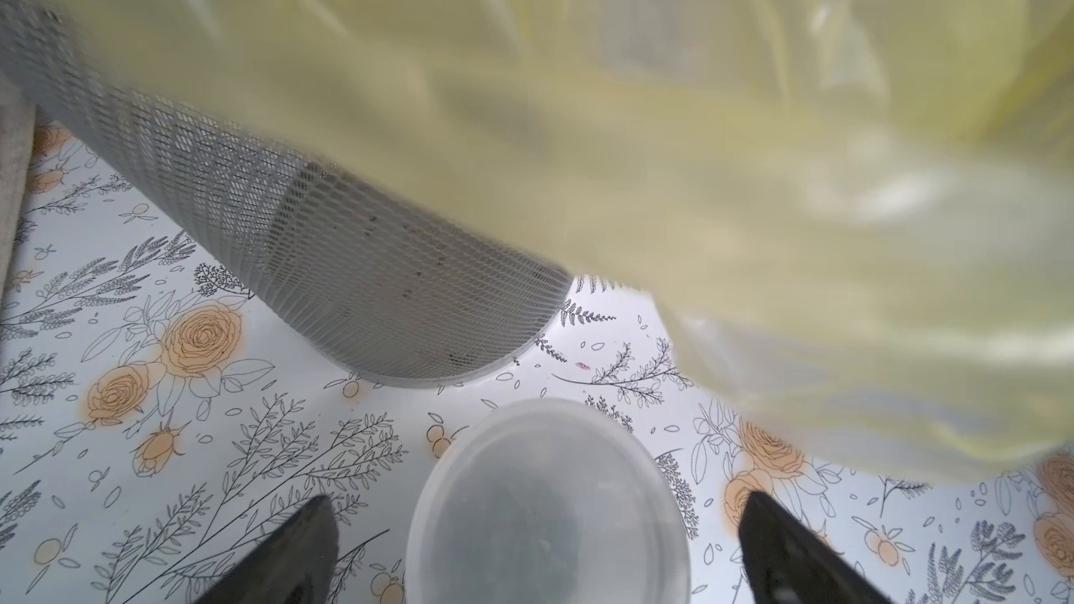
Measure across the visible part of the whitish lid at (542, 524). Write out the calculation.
True size ≈ 6.5 cm
Endpoints: (411, 524), (684, 524)
Apparent size = 684 − 411 = 273 px
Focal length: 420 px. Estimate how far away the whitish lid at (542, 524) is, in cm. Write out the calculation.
Distance = focal length × true size ÷ apparent size = 420 × 6.5 ÷ 273 = 10.0 cm
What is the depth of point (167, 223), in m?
0.266
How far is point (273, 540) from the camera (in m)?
0.078
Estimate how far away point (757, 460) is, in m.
0.235
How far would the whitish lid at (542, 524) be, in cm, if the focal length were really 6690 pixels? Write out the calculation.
Distance = focal length × true size ÷ apparent size = 6690 × 6.5 ÷ 273 = 159.3 cm
